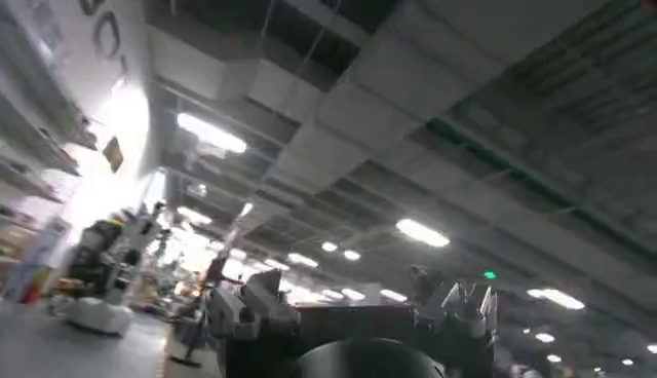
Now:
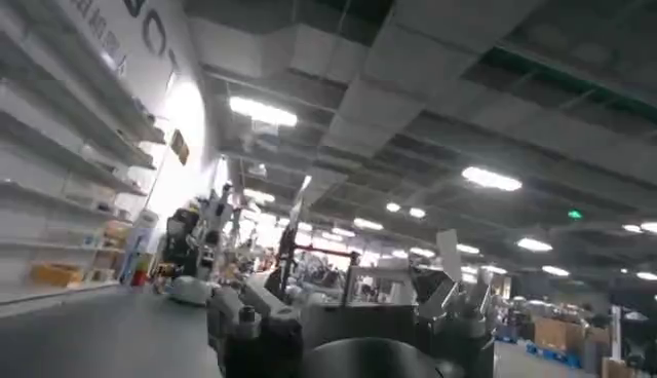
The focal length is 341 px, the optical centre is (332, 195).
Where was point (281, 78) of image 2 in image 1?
[236, 105]
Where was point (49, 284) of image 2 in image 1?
out of view
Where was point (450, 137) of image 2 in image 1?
[389, 188]
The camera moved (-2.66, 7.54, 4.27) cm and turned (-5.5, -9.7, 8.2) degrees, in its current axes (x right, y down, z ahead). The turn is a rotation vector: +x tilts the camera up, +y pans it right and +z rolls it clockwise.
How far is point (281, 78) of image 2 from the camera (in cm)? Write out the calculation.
Same point in image 1: (236, 105)
Lens distortion: small
Corrected for the turn = (236, 105) rotated by (5.5, 9.7, -8.2) degrees = (280, 84)
Shift in y = 84 − 78 = 6 px, too small to triangulate
Depth by eye ≈ 574.9 cm
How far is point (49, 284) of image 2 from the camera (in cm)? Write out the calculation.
Same point in image 1: out of view, so can't triangulate
Depth by eye ≈ 302.0 cm
